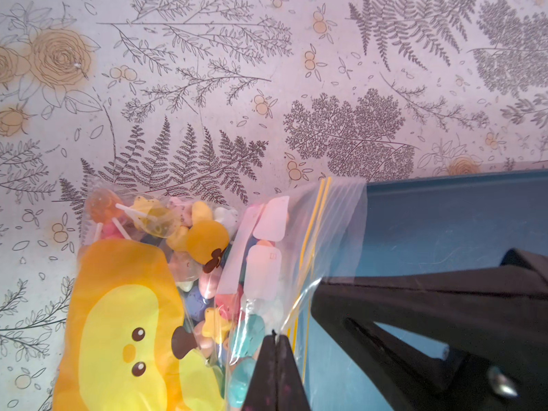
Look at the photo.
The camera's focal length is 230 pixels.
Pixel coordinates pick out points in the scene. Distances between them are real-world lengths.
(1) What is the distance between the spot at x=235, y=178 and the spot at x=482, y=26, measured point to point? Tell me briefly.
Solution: Straight line: 30 cm.
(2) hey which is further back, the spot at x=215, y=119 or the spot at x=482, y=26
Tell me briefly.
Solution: The spot at x=482, y=26 is further.
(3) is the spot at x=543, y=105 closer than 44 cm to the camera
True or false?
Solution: true
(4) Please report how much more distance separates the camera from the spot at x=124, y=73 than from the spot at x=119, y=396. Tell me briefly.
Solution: Around 6 cm deeper.
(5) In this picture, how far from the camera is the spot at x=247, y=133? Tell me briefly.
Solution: Estimated at 19 cm.
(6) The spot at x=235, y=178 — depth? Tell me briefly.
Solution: Maybe 19 cm.
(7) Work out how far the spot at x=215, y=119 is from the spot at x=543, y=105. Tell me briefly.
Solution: 35 cm
